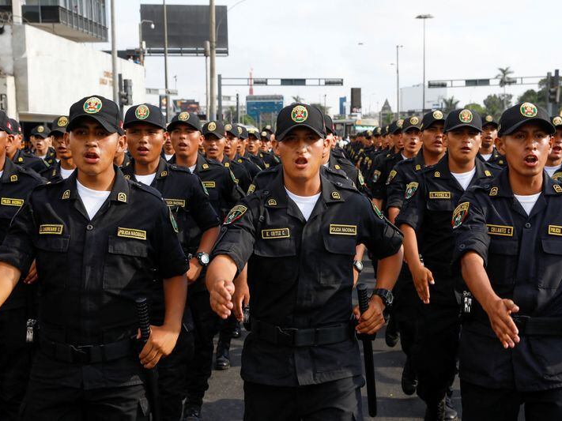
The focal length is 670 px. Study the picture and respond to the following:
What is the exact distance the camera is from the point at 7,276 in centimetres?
331

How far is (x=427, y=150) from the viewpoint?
6877mm

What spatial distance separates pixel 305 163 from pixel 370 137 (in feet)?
62.5

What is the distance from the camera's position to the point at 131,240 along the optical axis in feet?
11.3

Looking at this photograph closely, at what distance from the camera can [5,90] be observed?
28577 millimetres

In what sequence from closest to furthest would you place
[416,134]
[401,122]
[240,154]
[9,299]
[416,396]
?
[9,299] < [416,396] < [416,134] < [401,122] < [240,154]

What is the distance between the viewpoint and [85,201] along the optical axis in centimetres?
350

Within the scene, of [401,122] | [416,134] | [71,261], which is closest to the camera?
[71,261]

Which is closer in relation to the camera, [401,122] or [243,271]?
[243,271]

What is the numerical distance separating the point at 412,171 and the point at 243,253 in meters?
3.69

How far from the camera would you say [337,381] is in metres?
3.43

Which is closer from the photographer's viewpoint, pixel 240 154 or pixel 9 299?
pixel 9 299

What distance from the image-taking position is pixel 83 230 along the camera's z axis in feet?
11.1

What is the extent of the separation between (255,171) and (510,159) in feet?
22.6

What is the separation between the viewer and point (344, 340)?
352 centimetres

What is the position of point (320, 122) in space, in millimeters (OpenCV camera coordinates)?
(214, -480, 3612)

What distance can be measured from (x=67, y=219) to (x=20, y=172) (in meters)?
2.14

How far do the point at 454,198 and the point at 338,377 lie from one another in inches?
100

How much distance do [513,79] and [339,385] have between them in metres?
50.6

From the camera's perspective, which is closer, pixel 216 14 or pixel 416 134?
pixel 416 134

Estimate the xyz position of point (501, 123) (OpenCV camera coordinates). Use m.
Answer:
(1.30, -0.51, 3.91)

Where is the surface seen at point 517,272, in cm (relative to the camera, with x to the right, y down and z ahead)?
(126, 33, 355)

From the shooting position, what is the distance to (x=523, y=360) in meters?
3.45
